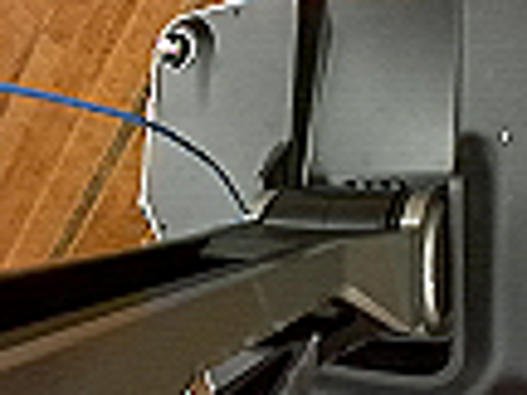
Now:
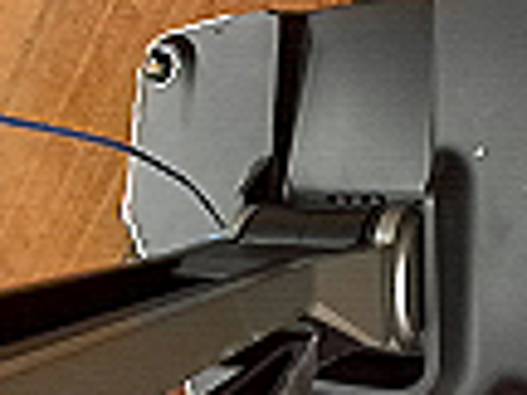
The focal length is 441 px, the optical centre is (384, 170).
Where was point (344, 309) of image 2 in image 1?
[376, 294]
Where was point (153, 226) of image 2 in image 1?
[169, 209]
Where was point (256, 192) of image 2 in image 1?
[275, 177]
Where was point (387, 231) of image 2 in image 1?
[414, 216]
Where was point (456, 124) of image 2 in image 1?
[481, 109]
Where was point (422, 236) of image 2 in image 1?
[447, 222]
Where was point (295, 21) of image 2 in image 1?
[314, 3]
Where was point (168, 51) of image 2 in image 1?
[183, 32]
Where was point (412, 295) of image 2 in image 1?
[440, 280]
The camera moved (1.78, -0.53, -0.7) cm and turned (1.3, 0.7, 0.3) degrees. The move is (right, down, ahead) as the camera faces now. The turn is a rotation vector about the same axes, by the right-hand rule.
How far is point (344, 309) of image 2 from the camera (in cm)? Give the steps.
Same point in image 1: (376, 294)
Lens distortion: small
Without the rotation = (376, 294) rotated by (-1.3, -0.7, -0.3) degrees = (371, 305)
Shift in x = 371 - 344 = 27 px
Pixels from centre = 371 - 384 = -13 px
Depth = (focal length * move right - pixels from centre * move ahead) / shift = (441 * 1.78 - (-13) * (-0.7)) / 27 = (784.98 - 9.1) / 27 = 775.88 / 27 = 28.7 cm
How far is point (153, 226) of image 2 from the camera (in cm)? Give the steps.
Same point in image 1: (169, 209)
Lens distortion: small
Without the rotation = (169, 209) rotated by (-1.3, -0.7, -0.3) degrees = (162, 221)
Shift in x = 162 - 153 = 9 px, too small to triangulate
Depth ≈ 55.1 cm
